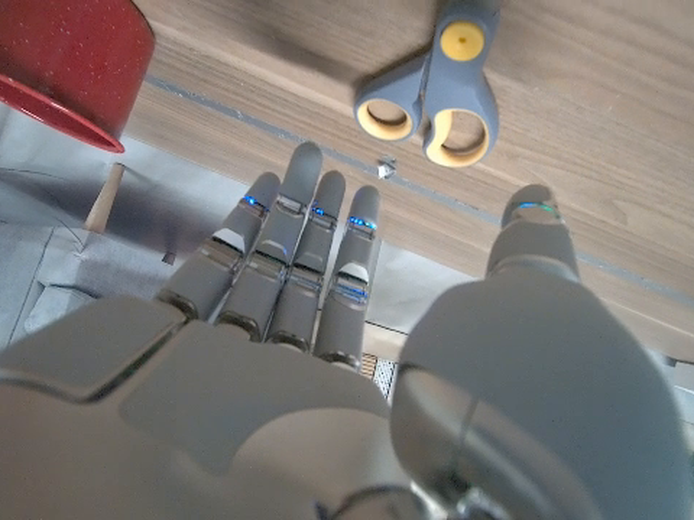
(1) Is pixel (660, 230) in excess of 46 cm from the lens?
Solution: No.
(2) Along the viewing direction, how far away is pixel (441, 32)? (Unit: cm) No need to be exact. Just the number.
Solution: 14
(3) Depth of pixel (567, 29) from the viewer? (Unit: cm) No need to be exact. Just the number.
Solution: 13
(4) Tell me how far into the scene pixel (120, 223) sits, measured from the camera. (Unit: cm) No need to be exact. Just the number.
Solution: 56
